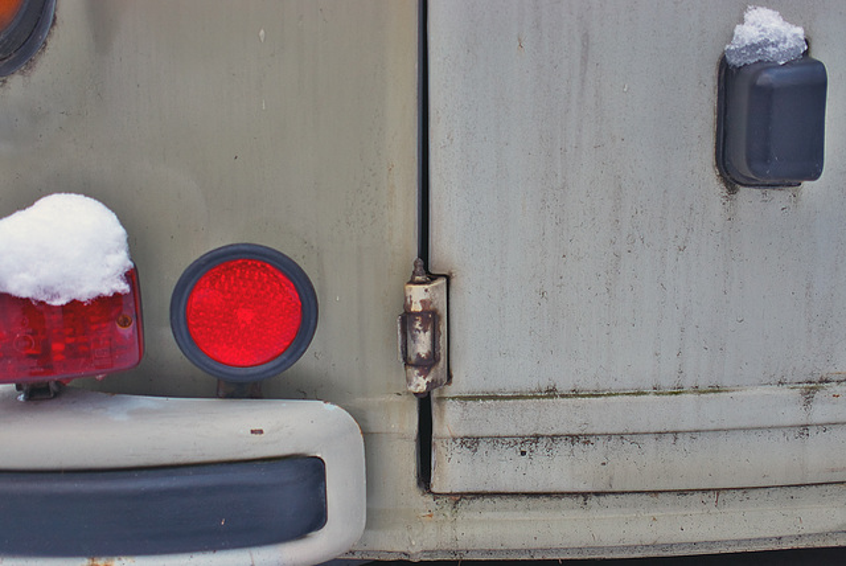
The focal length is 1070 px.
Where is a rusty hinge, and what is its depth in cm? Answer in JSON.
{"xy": [424, 331], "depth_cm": 67.6}
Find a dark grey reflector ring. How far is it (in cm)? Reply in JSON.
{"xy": [224, 258], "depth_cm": 65.1}
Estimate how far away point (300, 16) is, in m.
0.65
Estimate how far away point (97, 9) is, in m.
0.64
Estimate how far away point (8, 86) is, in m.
0.65
